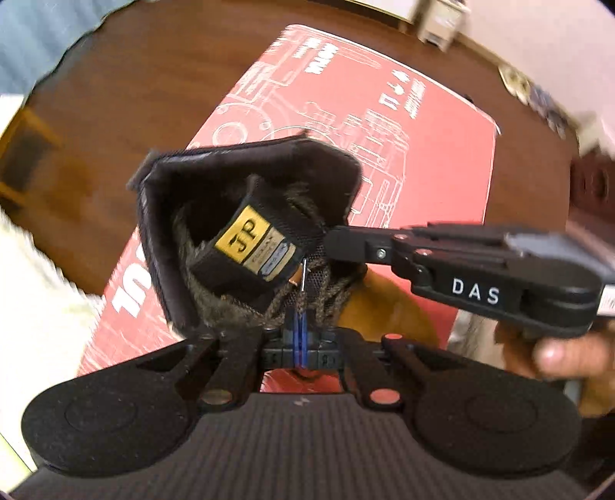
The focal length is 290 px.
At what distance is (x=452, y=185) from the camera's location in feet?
1.164

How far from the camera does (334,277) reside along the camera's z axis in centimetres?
19.4

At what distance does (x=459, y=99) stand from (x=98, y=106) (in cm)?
160.9

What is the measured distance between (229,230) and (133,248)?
0.225 m

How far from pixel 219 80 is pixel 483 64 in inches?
67.26

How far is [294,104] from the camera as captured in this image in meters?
0.364

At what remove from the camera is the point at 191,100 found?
1.117 meters

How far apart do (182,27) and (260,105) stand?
5.311ft

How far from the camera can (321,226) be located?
185mm

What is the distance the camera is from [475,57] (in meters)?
1.382

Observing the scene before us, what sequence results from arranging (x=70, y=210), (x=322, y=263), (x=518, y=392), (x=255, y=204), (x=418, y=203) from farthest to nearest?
(x=70, y=210), (x=418, y=203), (x=322, y=263), (x=255, y=204), (x=518, y=392)

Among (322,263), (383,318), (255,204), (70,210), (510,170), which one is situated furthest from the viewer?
(510,170)

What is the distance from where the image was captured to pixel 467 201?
0.352 metres

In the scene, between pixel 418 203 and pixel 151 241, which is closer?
pixel 151 241

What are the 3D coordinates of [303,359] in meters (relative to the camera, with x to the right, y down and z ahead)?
(0.001, 0.045, 0.106)

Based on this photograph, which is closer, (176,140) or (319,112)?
(319,112)

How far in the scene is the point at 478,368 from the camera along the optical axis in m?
0.066

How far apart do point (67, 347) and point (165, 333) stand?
17.45 inches

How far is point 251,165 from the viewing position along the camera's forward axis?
0.542 feet

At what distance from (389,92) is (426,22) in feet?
4.971

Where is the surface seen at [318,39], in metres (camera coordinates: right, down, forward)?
(0.028, -0.356, 0.401)

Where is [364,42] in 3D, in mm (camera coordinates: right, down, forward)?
(351, -1150, 1296)
